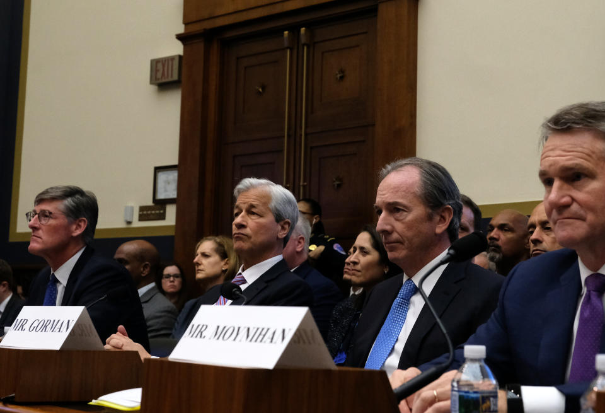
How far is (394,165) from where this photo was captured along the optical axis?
8.44 ft

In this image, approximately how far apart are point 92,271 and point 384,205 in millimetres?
1444

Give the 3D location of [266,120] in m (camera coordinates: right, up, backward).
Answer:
(-0.29, 0.70, -6.25)

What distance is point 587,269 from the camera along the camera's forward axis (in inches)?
67.4

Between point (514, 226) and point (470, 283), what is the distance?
6.38ft

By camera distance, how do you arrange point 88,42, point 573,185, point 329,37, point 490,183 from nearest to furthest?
point 573,185 < point 490,183 < point 329,37 < point 88,42

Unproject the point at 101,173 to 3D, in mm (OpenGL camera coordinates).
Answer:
(-1843, 300, -7051)

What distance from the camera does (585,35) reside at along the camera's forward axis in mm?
4688

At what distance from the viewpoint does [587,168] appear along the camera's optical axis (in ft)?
5.37

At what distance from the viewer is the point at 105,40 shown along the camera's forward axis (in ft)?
23.5

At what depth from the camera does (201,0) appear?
649 cm

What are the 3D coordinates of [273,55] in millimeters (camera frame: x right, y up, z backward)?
(-238, 1225, -6262)

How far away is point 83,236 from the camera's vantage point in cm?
366

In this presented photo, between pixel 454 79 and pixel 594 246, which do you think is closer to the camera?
pixel 594 246

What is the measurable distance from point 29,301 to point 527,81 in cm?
326

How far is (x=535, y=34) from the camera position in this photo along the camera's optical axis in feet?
16.1

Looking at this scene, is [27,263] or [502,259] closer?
[502,259]

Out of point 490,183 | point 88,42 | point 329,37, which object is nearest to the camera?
point 490,183

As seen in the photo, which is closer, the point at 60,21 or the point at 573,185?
the point at 573,185

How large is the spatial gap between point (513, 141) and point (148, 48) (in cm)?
349

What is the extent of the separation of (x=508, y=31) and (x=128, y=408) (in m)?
3.96

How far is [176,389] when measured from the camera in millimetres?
1491

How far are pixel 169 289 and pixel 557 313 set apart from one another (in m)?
4.36
